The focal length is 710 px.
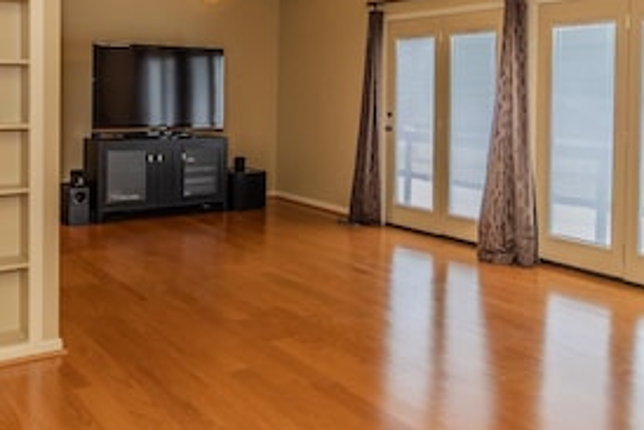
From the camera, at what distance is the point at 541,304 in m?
4.81

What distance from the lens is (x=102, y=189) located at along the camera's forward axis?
7.24m

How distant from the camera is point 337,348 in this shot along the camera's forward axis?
153 inches

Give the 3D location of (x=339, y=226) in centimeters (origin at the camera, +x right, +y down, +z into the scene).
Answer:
(17, 9, 727)

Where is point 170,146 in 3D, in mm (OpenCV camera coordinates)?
(-1651, -757, 7626)

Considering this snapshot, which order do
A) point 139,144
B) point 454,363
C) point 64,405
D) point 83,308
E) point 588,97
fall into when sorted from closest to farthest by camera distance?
point 64,405
point 454,363
point 83,308
point 588,97
point 139,144

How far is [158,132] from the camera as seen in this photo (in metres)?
7.86

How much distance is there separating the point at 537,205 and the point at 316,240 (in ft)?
6.43

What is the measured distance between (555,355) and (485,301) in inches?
37.7

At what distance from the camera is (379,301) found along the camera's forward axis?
477 centimetres

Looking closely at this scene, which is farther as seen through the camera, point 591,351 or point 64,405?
point 591,351

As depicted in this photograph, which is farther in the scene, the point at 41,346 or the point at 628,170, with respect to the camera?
the point at 628,170

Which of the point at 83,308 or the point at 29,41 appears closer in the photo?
the point at 29,41

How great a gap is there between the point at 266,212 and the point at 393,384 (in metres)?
4.76

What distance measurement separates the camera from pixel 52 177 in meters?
3.60

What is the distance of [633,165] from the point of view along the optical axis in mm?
5145

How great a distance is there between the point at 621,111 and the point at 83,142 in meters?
5.43

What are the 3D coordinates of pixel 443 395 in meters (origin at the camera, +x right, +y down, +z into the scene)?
(0.53, 0.79, 3.36)

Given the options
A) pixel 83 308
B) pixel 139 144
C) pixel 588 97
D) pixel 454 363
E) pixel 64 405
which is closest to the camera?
pixel 64 405

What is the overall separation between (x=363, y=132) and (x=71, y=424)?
4767 mm

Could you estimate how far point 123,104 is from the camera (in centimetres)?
754

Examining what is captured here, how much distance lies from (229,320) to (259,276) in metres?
1.03

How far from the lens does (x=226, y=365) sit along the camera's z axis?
364 centimetres
